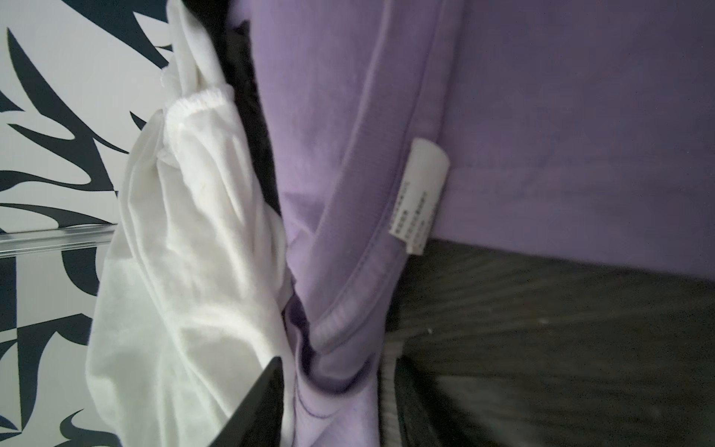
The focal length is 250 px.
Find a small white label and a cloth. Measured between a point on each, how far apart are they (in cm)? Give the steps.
Small white label: at (428, 162), depth ≈ 6.4 cm
Cloth: at (187, 336), depth ≈ 10.9 cm
Difference in the image plane ≈ 10.8 cm
Depth difference = 10.9 - 6.4 = 4.5 cm
Straight-line distance = √(difference in the image plane² + depth difference²) = √(10.8² + 4.5²) = 11.7 cm
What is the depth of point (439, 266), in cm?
7.9
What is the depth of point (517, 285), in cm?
6.2
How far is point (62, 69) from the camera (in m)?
0.266
